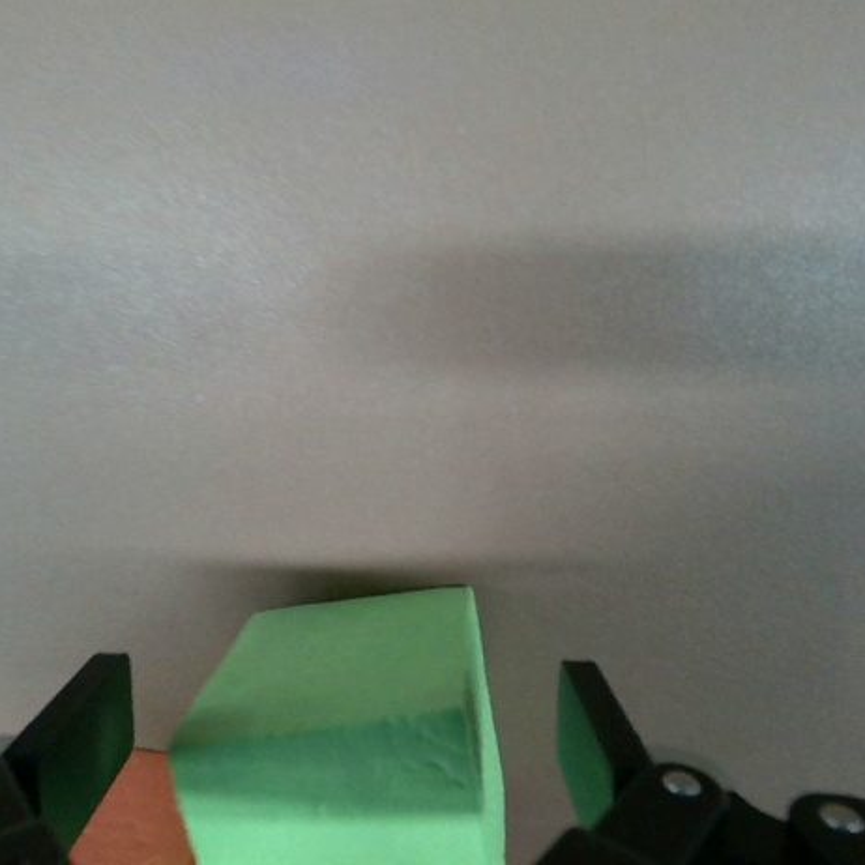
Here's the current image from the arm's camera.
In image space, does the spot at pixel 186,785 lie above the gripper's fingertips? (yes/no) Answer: No.
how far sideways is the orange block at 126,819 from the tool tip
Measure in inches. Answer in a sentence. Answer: The TCP must translate sideways to align with the orange block at 126,819, by 2.2 inches left.
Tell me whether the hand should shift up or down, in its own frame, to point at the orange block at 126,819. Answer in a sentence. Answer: To aim directly at the orange block at 126,819, the end effector must shift, in its own frame, down.
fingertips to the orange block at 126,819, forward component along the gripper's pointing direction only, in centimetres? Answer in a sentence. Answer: The along-axis distance from the fingertips to the orange block at 126,819 works out to 1.4 centimetres.
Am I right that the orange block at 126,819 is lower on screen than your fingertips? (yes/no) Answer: Yes.
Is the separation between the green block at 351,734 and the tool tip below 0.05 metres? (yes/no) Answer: Yes.
